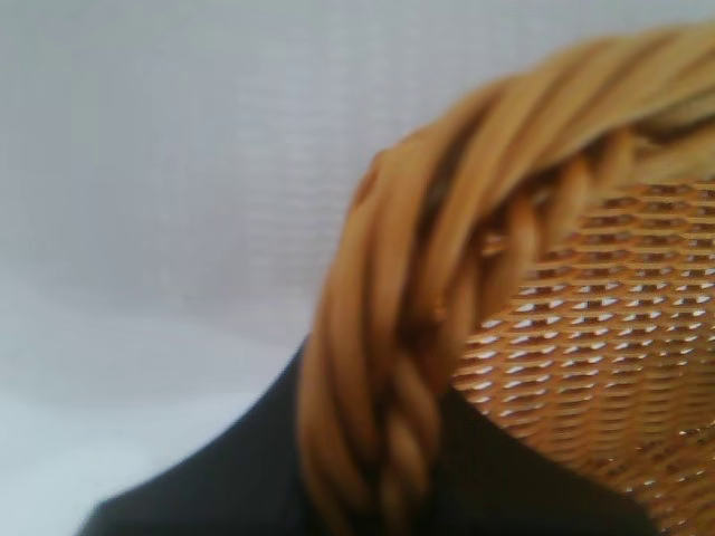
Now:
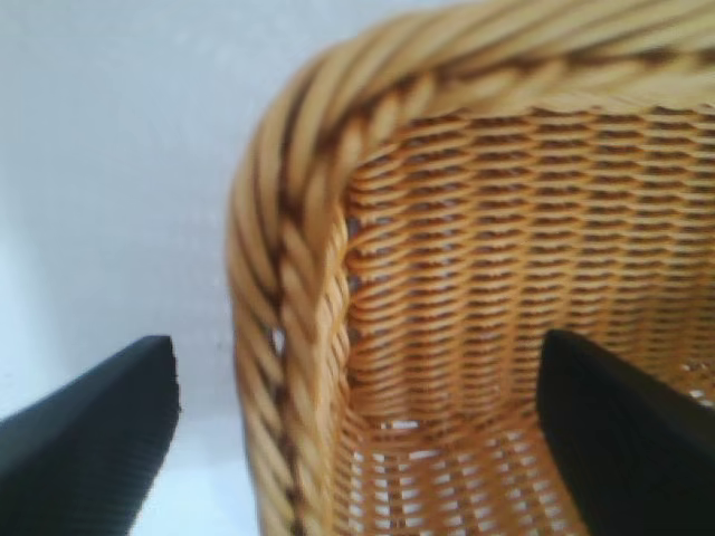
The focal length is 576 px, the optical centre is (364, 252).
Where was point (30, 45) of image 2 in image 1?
out of view
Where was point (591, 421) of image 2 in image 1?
on the gripper
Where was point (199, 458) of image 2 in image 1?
[123, 428]
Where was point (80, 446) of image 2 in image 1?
on the gripper
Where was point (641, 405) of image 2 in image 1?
on the gripper
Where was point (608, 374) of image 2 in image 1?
on the gripper
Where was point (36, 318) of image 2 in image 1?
out of view
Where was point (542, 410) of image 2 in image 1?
on the gripper
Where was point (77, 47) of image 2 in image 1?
out of view
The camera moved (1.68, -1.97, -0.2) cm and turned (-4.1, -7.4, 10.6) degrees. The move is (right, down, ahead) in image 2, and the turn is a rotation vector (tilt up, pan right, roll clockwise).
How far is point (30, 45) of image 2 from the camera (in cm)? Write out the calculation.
In image 1: out of view, so can't triangulate
Estimated depth ≈ 15.3 cm
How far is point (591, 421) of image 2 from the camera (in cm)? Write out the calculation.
In image 1: it moves with the camera, so can't triangulate
Estimated depth ≈ 10.1 cm
